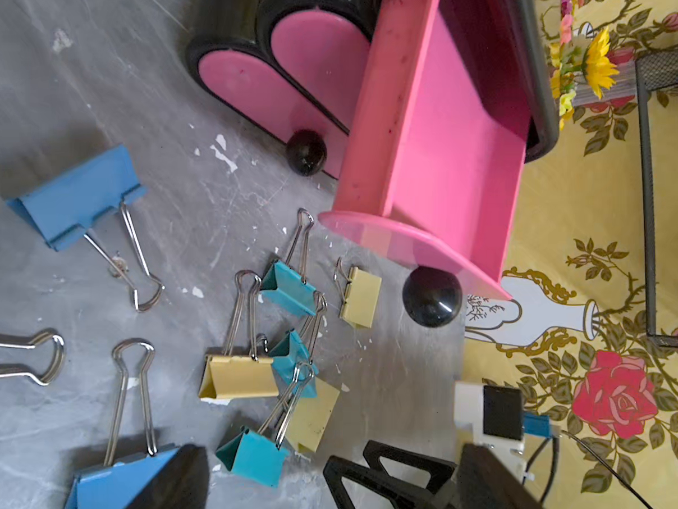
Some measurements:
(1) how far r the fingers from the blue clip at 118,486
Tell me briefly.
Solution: Roughly 14.4 cm.
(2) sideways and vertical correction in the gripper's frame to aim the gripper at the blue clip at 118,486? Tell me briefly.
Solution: Move 10.1 cm left and 8.9 cm down.
